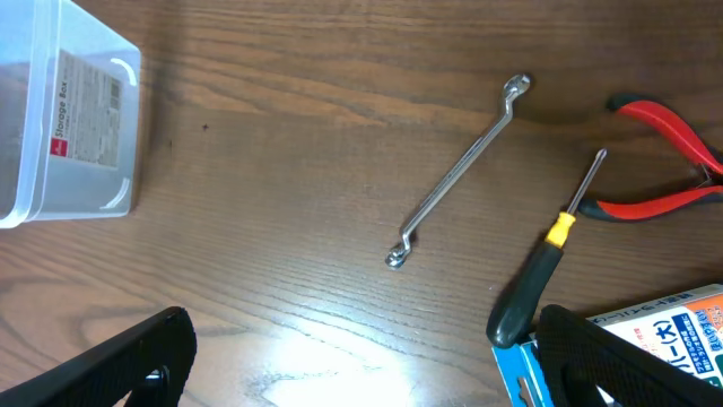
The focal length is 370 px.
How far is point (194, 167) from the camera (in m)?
0.32
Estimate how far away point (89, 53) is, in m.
0.28
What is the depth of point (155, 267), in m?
0.32
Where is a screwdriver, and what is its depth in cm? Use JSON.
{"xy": [548, 266], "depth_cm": 23.9}
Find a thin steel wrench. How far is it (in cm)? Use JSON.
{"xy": [458, 170], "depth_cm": 26.9}
